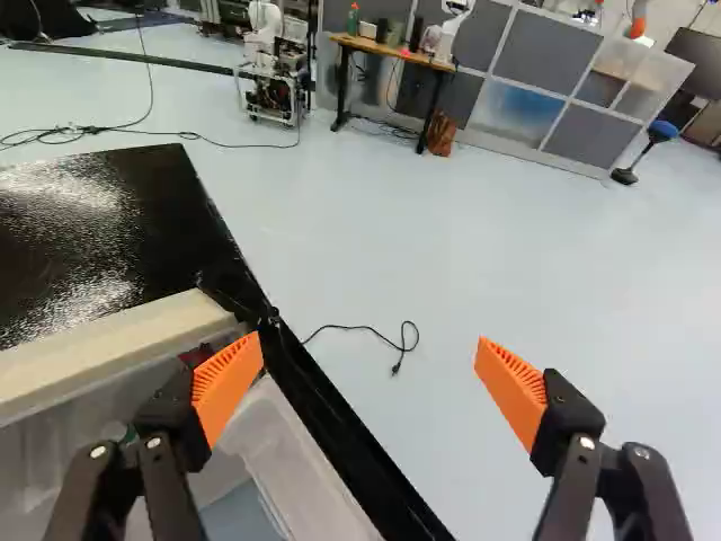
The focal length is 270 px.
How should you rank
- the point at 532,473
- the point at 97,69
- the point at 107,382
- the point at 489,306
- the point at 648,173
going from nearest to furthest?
1. the point at 107,382
2. the point at 532,473
3. the point at 489,306
4. the point at 97,69
5. the point at 648,173

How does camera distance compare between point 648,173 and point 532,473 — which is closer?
point 532,473

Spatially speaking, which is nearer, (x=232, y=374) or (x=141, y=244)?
(x=232, y=374)

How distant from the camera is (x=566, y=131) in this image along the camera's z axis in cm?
276.1

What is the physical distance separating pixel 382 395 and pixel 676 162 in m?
5.629

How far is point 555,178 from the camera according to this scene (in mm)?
2962

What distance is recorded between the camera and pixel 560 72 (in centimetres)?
245.3

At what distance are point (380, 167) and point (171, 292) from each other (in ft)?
7.711

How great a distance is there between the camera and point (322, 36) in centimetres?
257.8

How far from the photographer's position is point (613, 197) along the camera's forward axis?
2828 millimetres

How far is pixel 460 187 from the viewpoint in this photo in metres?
2.392

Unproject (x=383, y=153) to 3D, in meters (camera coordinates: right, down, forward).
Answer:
(0.123, -1.237, 2.583)

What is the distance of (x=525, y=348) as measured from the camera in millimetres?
1323

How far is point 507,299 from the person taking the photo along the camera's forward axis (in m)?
1.535

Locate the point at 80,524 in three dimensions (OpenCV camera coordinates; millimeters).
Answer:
(-85, 71, 74)

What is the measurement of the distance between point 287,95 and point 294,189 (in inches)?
45.74

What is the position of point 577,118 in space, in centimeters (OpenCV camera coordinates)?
(208.1, -165.5, 266.8)

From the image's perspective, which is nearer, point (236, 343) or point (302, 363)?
point (236, 343)

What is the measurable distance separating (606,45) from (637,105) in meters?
0.656

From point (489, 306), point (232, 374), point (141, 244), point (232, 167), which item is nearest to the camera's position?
point (232, 374)

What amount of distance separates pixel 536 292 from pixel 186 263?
1778 mm

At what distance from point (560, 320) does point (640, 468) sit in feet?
5.578

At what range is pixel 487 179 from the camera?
2.618 metres
